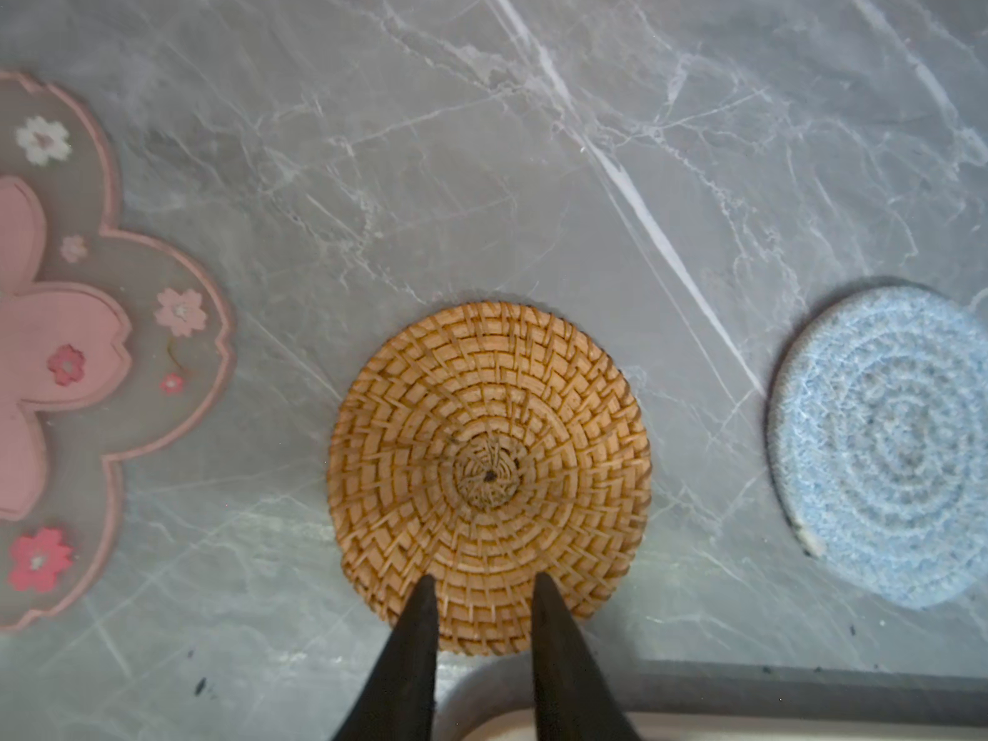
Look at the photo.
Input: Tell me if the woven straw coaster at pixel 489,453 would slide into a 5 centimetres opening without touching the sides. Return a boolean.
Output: False
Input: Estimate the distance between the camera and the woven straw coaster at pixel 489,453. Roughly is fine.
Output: 14 centimetres.
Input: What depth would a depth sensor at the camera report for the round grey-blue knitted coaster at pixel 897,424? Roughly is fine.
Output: 15 centimetres.
